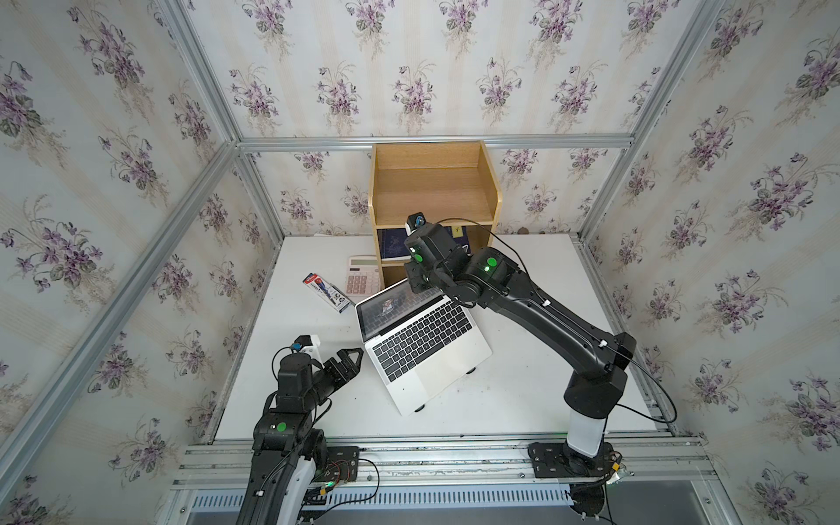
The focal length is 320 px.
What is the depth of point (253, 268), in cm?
109.8
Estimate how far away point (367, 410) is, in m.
0.908
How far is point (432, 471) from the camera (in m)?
0.739
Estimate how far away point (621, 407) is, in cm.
50.7
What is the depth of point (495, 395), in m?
0.856
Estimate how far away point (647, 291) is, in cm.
93.9
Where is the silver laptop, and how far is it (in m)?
(418, 345), 0.857 m
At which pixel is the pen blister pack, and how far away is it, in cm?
(329, 292), 104.3 cm
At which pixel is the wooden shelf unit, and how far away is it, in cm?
(455, 186), 91.8 cm
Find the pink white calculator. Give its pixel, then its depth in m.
(362, 274), 1.075 m
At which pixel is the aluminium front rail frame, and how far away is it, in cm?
(491, 474), 73.9 cm
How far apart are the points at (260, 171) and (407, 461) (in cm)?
96.9
